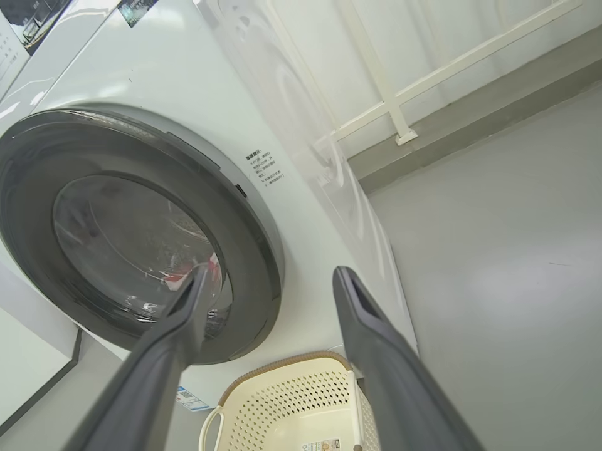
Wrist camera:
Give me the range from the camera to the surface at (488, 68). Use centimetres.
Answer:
About 129.9cm.
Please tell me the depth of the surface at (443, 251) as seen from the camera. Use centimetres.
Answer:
About 84.0cm.
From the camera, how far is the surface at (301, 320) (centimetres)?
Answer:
About 54.0cm.
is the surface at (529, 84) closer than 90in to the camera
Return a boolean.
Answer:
True
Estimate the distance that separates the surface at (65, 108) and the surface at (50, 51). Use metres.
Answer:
About 0.073m.
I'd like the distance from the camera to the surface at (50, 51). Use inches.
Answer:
About 13.2in.
